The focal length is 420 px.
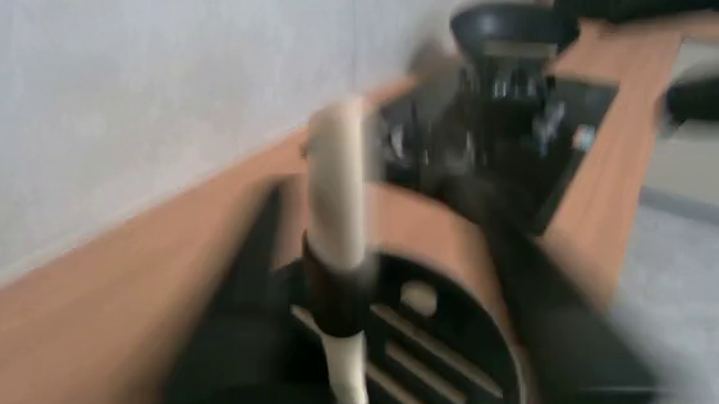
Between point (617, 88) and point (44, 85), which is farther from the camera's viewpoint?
point (617, 88)

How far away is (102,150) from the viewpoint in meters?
0.53

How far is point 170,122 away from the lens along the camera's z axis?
575 mm

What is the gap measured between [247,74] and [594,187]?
21.27 inches

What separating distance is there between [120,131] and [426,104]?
53.7cm

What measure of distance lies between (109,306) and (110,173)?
7.57 inches

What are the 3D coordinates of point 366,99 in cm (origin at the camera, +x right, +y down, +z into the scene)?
(1.4, -20.9, 84.9)

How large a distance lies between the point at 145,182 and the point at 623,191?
2.249 ft

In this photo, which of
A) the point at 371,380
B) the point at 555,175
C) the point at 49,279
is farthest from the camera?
the point at 555,175

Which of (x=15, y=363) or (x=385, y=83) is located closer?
(x=15, y=363)

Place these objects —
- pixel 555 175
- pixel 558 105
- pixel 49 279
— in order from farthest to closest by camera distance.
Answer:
pixel 558 105 > pixel 555 175 > pixel 49 279

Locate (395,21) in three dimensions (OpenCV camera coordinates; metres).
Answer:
(0.076, -0.377, 0.872)

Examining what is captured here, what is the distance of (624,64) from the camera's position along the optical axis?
3.436 ft

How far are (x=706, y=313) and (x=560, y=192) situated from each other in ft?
3.72

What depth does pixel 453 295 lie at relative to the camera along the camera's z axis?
0.683ft

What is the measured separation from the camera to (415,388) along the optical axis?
0.16 metres

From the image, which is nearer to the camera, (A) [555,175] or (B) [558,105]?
(A) [555,175]

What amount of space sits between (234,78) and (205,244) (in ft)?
0.84

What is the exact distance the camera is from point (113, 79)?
19.71 inches

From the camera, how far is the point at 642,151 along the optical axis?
703 mm

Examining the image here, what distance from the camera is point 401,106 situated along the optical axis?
0.82 meters

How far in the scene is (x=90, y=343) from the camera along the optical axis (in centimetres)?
40.6

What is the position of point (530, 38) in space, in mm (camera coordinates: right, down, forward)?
(367, -350, 903)
